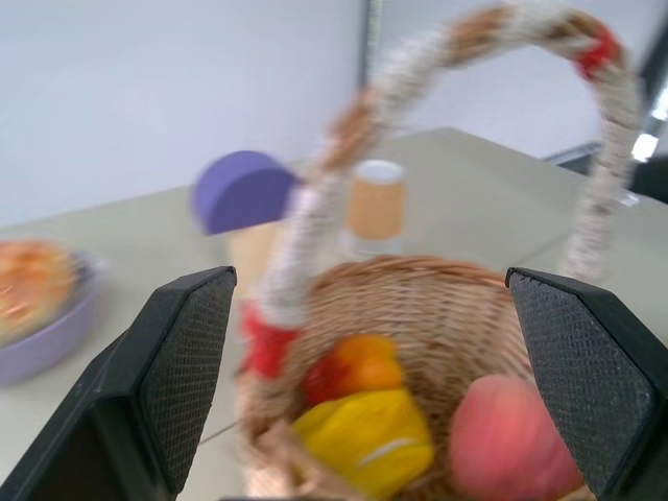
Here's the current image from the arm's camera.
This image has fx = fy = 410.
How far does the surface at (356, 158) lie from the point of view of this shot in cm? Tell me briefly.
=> That's 12.4 cm.
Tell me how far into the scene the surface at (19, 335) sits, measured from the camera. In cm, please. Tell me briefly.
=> It's about 28.5 cm away.
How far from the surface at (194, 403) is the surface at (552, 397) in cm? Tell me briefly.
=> They're about 7.2 cm apart.
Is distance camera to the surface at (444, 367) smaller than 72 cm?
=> Yes.
